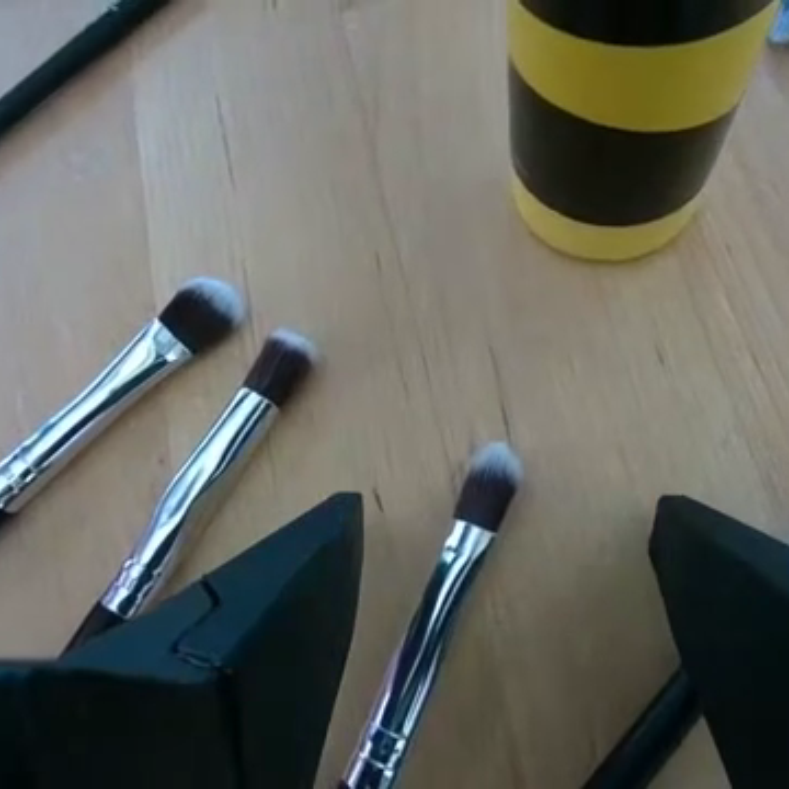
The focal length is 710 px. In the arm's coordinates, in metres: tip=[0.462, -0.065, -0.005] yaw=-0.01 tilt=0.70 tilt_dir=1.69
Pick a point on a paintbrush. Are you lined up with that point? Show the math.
Paintbrush: pixel (432, 614)
Going straight down, the gripper lands at: (508, 526)
Error right in the picture ~ -0.012 m
Error up in the picture ~ -0.013 m
Picture right, in the arm's axes = (cos(yaw), sin(yaw)) = (cos(-0.01), sin(-0.01)) = (1.000, -0.010)
Picture up, in the arm's axes = (-sin(yaw), cos(yaw)) = (0.010, 1.000)
Move = error right * picture right + error up * picture up = -0.012 * (1.000, -0.010) + (-0.013) * (0.010, 1.000) = (-0.012, -0.013) m
Target = tip + move = (0.462, -0.065) + (-0.012, -0.013) = (0.450, -0.078) m
Distance to move = sqrt((-0.012)**2 + (-0.013)**2) = 0.018 m
Lined up (within 0.02 m)? 0.018 < 0.02, so yes
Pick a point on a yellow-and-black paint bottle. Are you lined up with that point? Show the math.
Yellow-and-black paint bottle: pixel (634, 119)
Going straight down, the gripper lands at: (508, 526)
Error right in the picture ~ 0.018 m
Error up in the picture ~ 0.044 m
Picture right, in the arm's axes = (cos(yaw), sin(yaw)) = (cos(-0.01), sin(-0.01)) = (1.000, -0.010)
Picture up, in the arm's axes = (-sin(yaw), cos(yaw)) = (0.010, 1.000)
Move = error right * picture right + error up * picture up = 0.018 * (1.000, -0.010) + 0.044 * (0.010, 1.000) = (0.018, 0.044) m
Target = tip + move = (0.462, -0.065) + (0.018, 0.044) = (0.480, -0.021) m
Distance to move = sqrt(0.018**2 + 0.044**2) = 0.048 m
Lined up (within 0.02 m)? 0.048 >= 0.02, so no
